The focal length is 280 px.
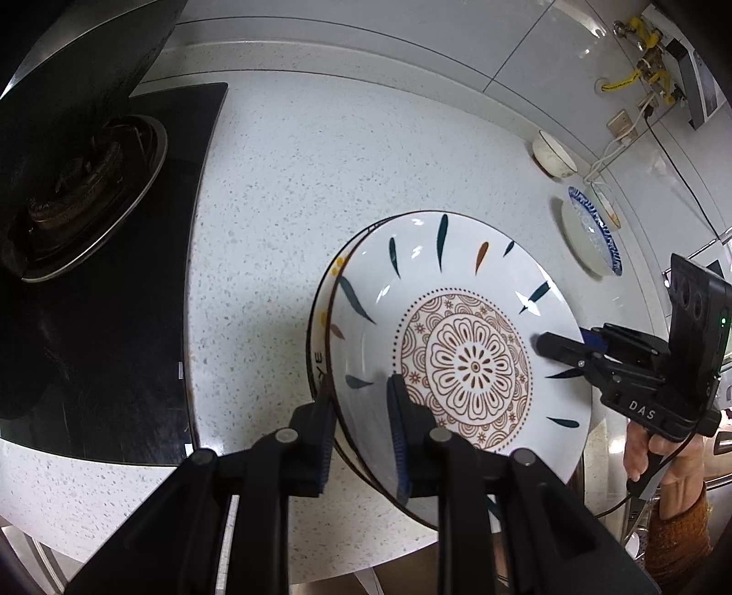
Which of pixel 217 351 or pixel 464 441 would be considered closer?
pixel 464 441

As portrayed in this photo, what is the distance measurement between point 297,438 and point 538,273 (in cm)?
20.2

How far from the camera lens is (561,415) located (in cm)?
15.2

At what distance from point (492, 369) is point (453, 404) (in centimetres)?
4.1

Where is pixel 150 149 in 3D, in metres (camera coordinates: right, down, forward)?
(-0.186, -0.138, 0.164)

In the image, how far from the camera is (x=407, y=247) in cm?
16.3

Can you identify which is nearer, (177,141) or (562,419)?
(562,419)

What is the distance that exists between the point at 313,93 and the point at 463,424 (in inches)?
14.70

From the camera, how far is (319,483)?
0.067m

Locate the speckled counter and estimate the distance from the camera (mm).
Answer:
(298,183), 207 mm

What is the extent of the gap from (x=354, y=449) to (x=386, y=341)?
0.063 meters

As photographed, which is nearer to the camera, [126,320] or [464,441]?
[464,441]

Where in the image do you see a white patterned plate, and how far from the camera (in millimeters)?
(458, 321), 173 millimeters

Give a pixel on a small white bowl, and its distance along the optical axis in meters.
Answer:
(554,154), 0.364 meters

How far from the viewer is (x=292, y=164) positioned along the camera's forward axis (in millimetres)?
213

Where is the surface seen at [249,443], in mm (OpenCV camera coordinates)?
(-63, 76, 135)

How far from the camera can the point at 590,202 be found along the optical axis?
0.347 m

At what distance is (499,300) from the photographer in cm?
19.0

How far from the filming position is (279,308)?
16.8 cm

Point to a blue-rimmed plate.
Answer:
[593, 234]

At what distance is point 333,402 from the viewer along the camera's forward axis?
0.099 metres

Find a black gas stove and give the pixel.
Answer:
[92, 229]
